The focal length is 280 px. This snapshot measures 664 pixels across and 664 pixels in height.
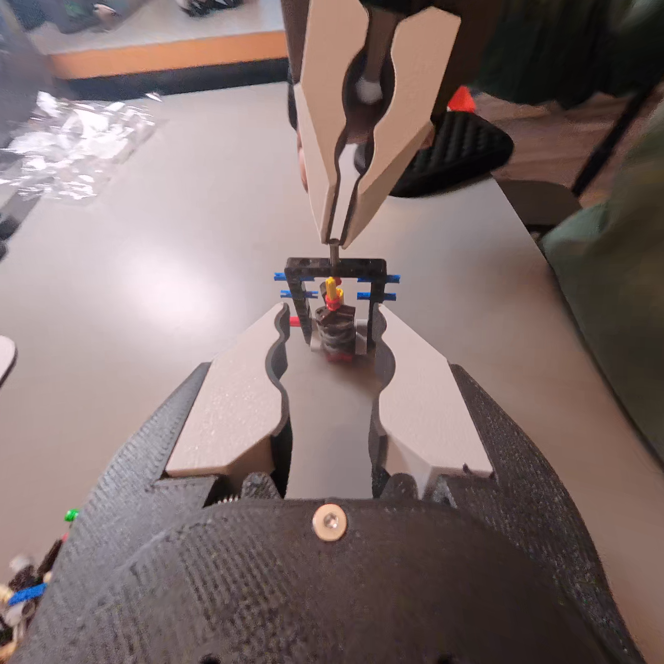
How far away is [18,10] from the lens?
0.554 meters

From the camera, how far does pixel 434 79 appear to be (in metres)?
0.119

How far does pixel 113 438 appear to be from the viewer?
0.197 m

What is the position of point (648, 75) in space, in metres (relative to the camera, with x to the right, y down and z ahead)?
(0.265, -0.214, 0.233)

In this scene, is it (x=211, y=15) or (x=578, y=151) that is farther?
(x=578, y=151)

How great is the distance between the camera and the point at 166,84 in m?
0.515

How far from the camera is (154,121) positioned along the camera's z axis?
455 millimetres

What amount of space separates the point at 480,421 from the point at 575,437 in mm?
163

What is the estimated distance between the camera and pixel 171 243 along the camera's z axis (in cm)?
30.1

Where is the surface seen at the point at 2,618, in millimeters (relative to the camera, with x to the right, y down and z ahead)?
(-176, 153, 149)

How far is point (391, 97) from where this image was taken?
121 millimetres

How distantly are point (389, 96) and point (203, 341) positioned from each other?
8.14 inches

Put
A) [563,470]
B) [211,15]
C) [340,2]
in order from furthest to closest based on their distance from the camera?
[211,15] > [563,470] > [340,2]

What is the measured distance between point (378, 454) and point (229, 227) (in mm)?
305

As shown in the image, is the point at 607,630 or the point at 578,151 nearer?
the point at 607,630

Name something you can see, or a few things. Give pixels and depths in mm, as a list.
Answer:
- dark pin [333,256]: 142 mm
- small lego assembly [335,308]: 160 mm

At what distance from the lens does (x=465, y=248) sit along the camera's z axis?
10.63 inches

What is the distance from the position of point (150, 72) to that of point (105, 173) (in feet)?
0.906
